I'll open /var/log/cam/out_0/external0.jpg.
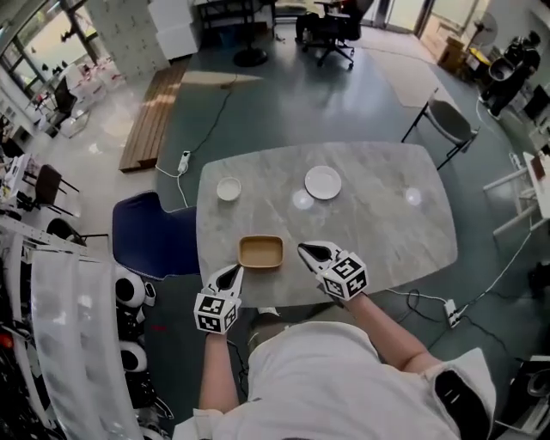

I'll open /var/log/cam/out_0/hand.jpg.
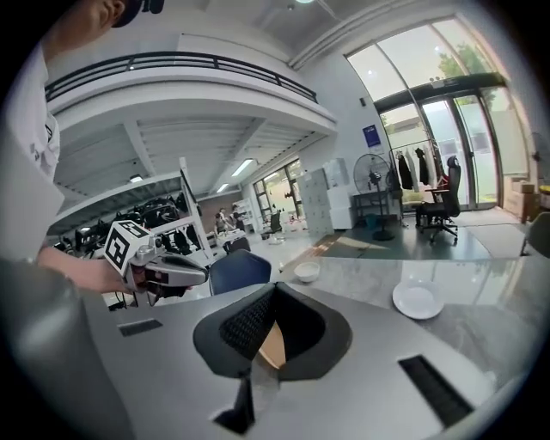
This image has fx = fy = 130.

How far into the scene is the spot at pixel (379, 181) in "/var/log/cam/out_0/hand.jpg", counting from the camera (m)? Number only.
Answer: 1.8
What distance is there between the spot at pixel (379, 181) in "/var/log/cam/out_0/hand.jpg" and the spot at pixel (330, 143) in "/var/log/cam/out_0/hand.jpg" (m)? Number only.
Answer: 1.8
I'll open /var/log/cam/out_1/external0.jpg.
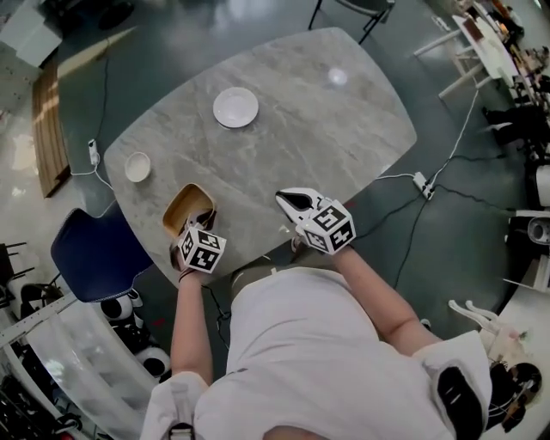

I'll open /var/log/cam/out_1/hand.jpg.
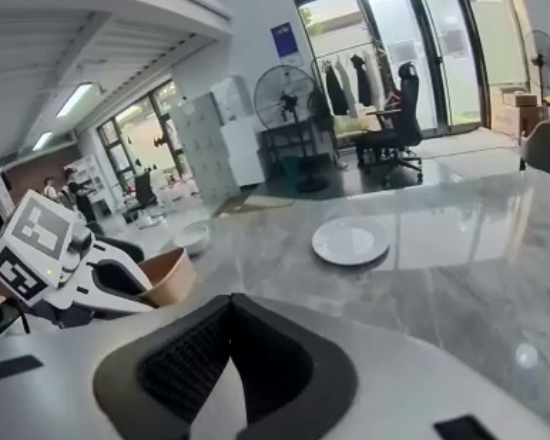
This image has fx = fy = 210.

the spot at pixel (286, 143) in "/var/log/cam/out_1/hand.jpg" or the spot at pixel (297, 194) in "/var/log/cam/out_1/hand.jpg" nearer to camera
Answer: spot at pixel (297, 194) in "/var/log/cam/out_1/hand.jpg"
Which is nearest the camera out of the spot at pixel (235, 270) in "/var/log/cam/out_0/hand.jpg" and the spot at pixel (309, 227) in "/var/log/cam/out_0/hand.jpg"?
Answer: spot at pixel (235, 270) in "/var/log/cam/out_0/hand.jpg"
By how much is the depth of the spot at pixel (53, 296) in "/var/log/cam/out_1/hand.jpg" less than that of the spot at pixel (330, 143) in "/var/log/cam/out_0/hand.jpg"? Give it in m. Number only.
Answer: 2.8
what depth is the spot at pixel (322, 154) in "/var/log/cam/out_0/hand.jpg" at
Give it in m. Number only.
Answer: 3.2
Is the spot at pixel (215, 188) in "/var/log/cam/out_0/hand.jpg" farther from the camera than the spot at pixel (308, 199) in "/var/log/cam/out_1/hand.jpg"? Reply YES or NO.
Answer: YES
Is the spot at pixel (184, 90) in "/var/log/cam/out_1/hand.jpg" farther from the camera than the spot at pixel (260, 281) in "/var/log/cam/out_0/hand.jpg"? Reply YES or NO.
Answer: YES
